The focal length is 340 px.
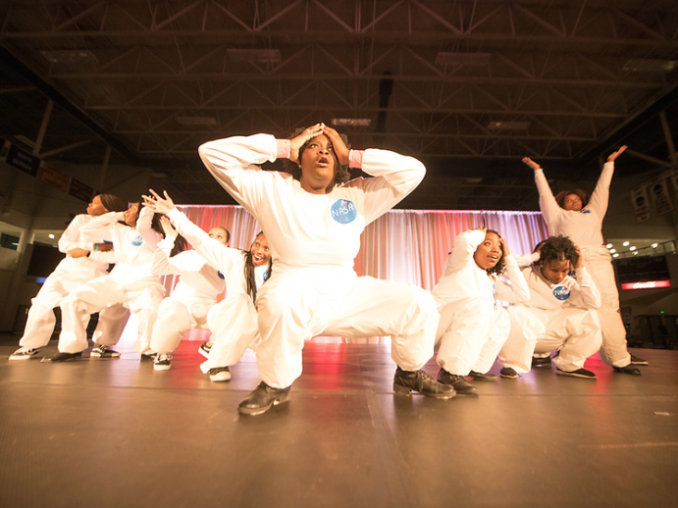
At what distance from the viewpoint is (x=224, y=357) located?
2.18 meters

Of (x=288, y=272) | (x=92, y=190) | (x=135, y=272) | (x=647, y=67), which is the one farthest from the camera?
(x=92, y=190)

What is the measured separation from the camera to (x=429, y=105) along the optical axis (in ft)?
22.7

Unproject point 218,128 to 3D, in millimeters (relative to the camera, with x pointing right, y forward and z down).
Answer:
(-2711, 7672, -2820)

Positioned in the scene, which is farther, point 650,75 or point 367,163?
point 650,75

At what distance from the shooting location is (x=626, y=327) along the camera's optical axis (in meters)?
7.93

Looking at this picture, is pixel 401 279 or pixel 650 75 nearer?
pixel 650 75

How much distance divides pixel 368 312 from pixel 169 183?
31.3 feet

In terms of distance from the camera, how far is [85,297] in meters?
3.09

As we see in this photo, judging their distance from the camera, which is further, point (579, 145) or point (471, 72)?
point (579, 145)

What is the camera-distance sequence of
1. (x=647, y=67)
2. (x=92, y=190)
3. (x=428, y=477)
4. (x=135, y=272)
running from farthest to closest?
(x=92, y=190) → (x=647, y=67) → (x=135, y=272) → (x=428, y=477)

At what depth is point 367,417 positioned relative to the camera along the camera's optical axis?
4.06 ft

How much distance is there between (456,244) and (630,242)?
9.83 metres

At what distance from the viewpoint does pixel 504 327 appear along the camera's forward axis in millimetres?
2277

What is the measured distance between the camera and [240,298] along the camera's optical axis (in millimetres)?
2386

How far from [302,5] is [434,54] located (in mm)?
2440

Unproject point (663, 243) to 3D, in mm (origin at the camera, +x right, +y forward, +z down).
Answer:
(8510, 8570, -268)

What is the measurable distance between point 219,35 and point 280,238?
228 inches

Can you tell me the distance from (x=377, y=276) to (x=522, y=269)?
237 inches

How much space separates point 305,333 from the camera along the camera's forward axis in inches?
58.3

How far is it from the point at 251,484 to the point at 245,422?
19.3 inches

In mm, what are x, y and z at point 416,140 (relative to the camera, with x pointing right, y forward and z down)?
(1847, 7931, -2686)

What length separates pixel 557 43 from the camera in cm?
568
